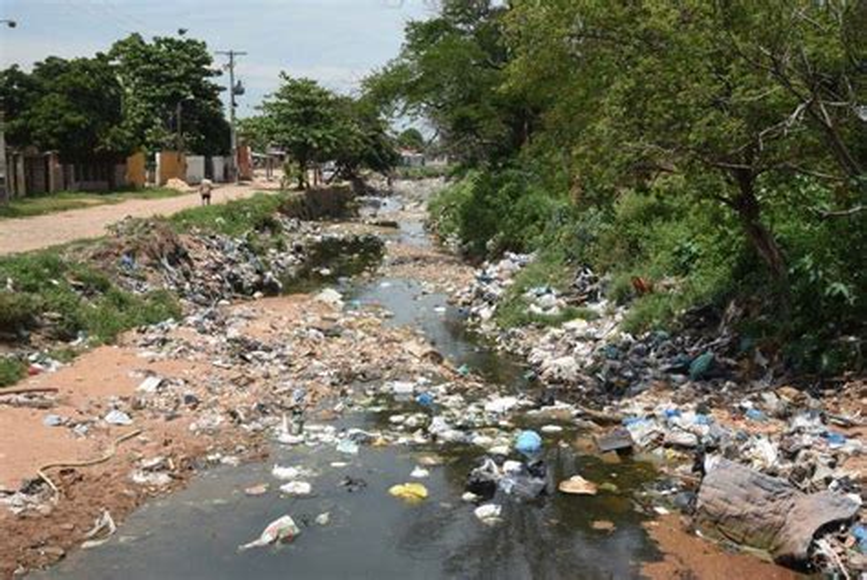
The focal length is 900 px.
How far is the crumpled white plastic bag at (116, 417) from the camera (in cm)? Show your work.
Edge pixels: (104, 418), (132, 419)
True span ≈ 27.3 cm
Span in pixels = √((132 - 104)² + (419 - 418)²) = 28 px
Depth = focal length · true span / span in pixels = 900 · 27.3 / 28 = 877.5 cm
